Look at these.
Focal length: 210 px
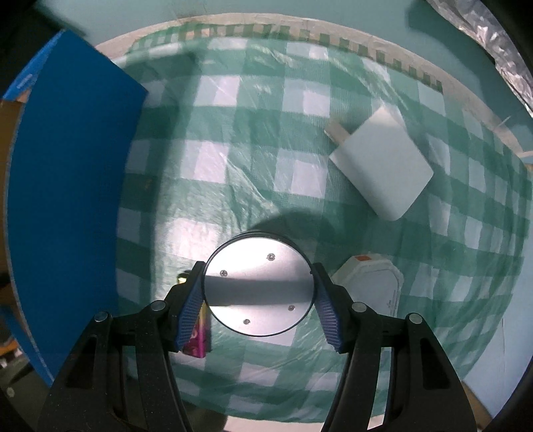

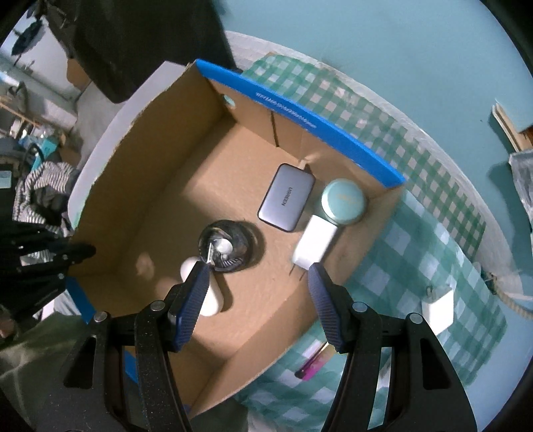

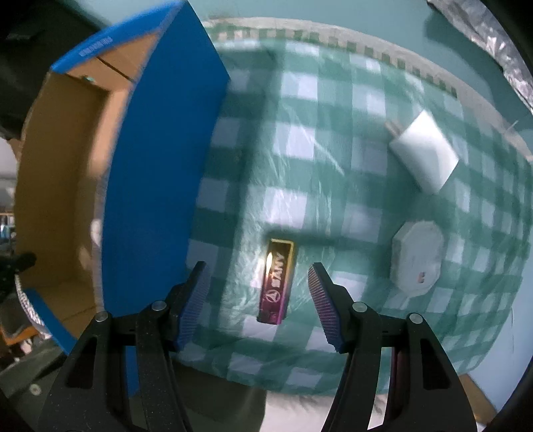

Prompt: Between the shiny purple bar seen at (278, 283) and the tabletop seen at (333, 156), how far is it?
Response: 12.0 cm

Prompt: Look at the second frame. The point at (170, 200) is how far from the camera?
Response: 26.7 cm

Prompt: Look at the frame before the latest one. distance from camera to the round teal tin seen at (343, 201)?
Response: 17.5 cm

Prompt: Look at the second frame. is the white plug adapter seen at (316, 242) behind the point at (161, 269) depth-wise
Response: nope

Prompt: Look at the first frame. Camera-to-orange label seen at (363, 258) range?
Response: 12.7 cm

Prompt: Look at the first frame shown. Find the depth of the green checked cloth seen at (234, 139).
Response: 14.1 cm

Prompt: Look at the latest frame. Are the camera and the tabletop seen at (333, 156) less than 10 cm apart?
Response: nope

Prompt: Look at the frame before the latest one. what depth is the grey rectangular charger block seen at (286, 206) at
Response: 20.7 cm

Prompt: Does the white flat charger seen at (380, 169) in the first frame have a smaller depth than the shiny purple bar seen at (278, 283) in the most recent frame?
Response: yep

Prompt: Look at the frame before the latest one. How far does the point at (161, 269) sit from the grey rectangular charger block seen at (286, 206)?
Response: 19.2 cm

